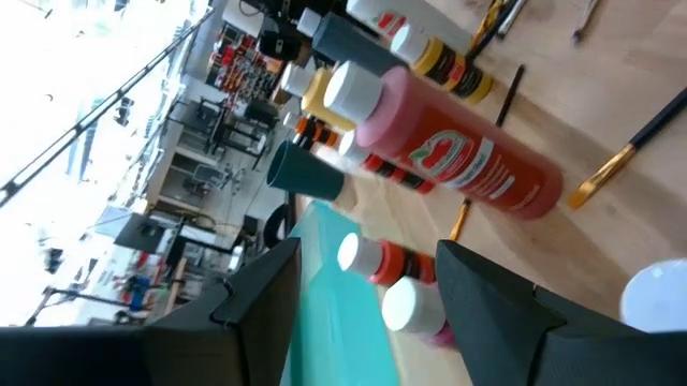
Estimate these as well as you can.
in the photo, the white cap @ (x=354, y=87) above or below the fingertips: Above.
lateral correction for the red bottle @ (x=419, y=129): Right.
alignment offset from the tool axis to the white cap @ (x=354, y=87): Left 0.01 meters; up 0.05 meters.
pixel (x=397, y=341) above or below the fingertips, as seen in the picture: Below.
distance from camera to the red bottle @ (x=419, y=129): 0.18 meters.
